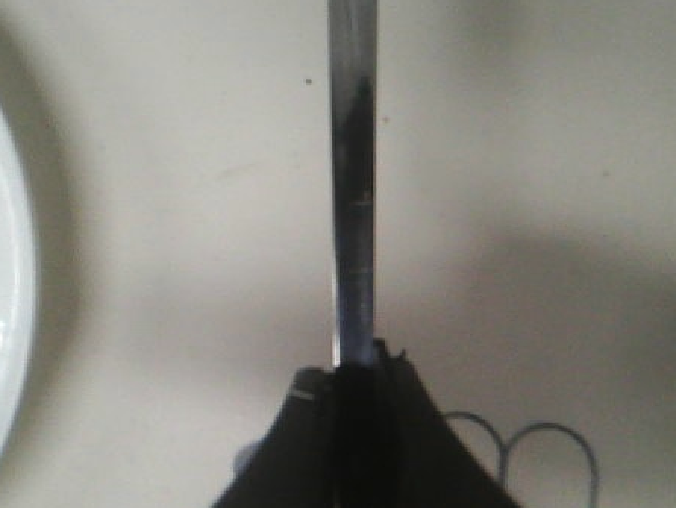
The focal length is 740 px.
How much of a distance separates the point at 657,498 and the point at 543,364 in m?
0.041

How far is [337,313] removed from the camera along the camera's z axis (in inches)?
4.46

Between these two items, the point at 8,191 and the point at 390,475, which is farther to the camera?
the point at 8,191

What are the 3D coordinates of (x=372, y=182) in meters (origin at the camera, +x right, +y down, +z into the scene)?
(0.005, -0.010, 0.105)

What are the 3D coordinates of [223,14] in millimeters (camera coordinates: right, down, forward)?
(-29, -60, 185)

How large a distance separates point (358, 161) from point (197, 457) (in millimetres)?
114

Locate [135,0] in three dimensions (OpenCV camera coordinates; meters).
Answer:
(-0.051, -0.064, 0.186)

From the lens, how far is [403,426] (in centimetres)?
9.3

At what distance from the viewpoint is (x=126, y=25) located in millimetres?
187

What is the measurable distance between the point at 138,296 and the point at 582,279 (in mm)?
110

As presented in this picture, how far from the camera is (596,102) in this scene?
0.181m

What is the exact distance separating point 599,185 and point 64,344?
13.9 cm

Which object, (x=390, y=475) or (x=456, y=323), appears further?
(x=456, y=323)

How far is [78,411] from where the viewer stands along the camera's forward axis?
0.191 metres

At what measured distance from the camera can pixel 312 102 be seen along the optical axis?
7.29 inches

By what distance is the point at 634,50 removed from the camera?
18.0 cm

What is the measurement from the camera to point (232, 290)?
18.8 centimetres

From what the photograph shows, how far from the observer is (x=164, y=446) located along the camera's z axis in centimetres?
19.0

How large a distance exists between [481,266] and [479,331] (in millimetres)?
16

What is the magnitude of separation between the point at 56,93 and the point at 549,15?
12.4cm

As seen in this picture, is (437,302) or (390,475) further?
(437,302)
